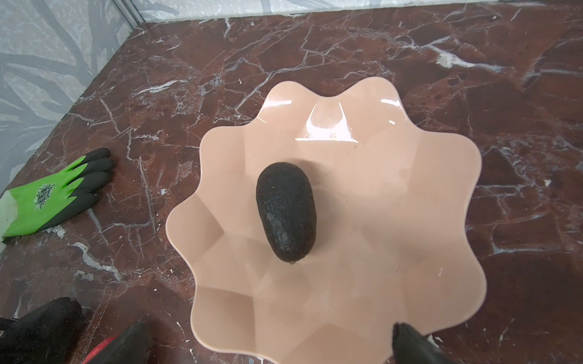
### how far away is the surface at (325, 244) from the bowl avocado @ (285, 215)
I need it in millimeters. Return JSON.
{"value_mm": 56}

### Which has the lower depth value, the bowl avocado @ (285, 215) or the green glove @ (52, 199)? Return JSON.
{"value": "bowl avocado"}

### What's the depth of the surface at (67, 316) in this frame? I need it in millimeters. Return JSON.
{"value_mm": 238}

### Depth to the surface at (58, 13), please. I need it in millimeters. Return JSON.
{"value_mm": 502}

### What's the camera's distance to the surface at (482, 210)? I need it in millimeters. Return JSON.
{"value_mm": 238}

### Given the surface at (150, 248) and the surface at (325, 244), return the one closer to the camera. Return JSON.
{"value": "surface at (325, 244)"}

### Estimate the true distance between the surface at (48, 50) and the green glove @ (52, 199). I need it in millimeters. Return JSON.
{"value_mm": 365}

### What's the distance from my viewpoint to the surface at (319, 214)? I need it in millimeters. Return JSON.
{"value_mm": 260}

